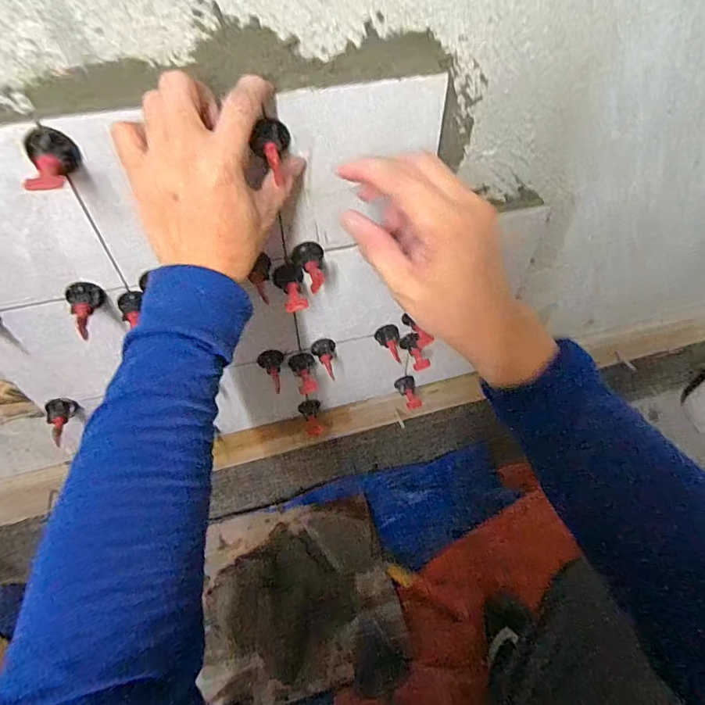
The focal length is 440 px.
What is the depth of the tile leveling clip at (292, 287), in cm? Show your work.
Edge pixels: (281, 264), (303, 309)
True size ≈ 5.0 cm
Apparent size = √((303 - 281)² + (309 - 264)²) = 50 px
Distance = focal length · true size / apparent size = 440 · 5.0 / 50 = 44.0 cm
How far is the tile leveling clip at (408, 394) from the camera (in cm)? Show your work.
Edge pixels: (402, 376), (412, 410)
True size ≈ 5.4 cm
Apparent size = √((412 - 402)² + (410 - 376)²) = 35 px
Distance = focal length · true size / apparent size = 440 · 5.4 / 35 = 67.9 cm
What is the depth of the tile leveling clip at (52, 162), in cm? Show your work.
Edge pixels: (40, 124), (40, 191)
True size ≈ 4.5 cm
Apparent size = 191 - 124 = 67 px
Distance = focal length · true size / apparent size = 440 · 4.5 / 67 = 29.6 cm
